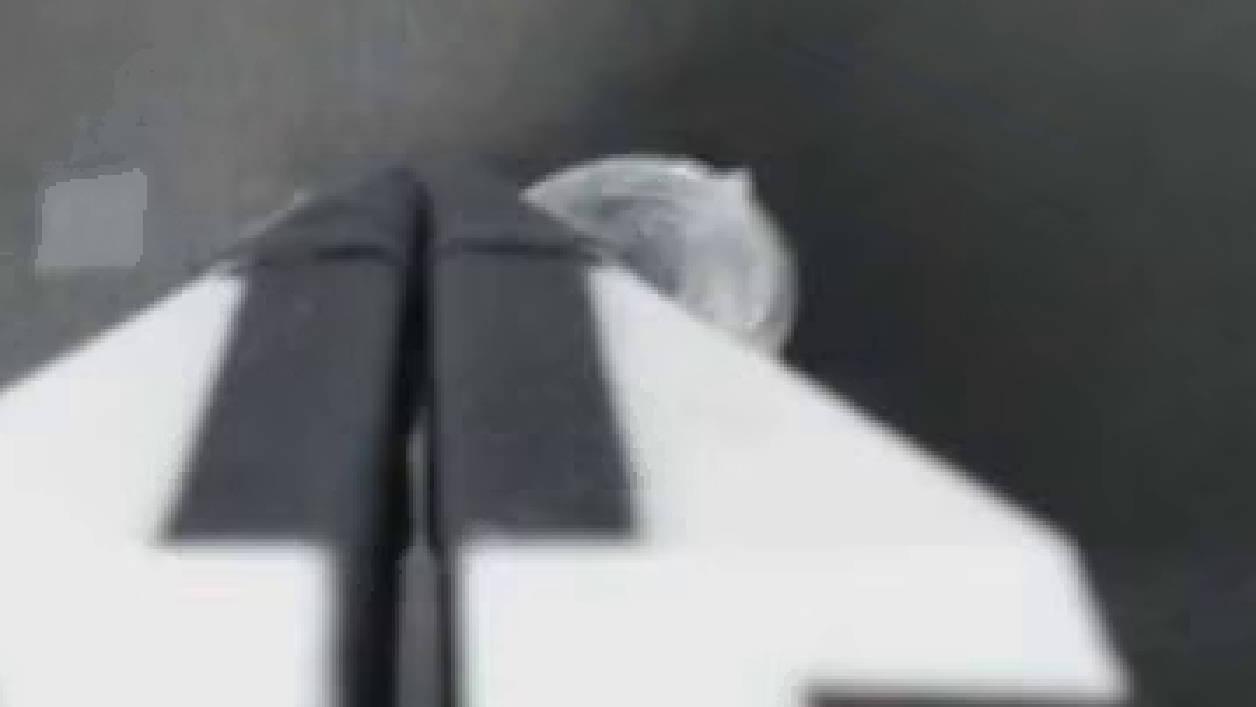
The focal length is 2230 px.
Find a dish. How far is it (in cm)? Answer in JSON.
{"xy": [683, 229], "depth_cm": 34.8}
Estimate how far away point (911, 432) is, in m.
0.325
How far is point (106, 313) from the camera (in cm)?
37.1
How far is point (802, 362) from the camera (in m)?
0.337
